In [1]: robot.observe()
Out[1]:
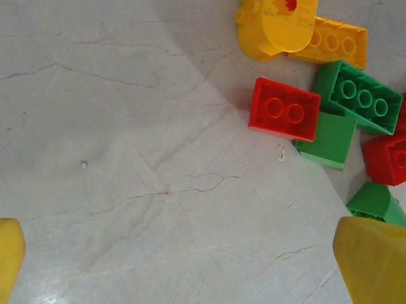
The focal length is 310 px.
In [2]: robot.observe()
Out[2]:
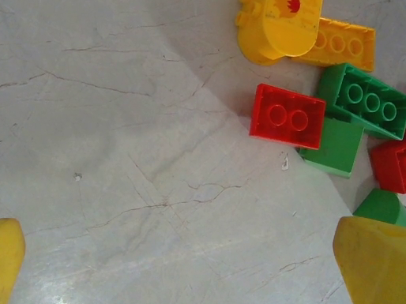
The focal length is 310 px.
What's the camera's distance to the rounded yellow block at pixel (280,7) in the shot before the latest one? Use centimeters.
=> Depth: 19.1 cm.
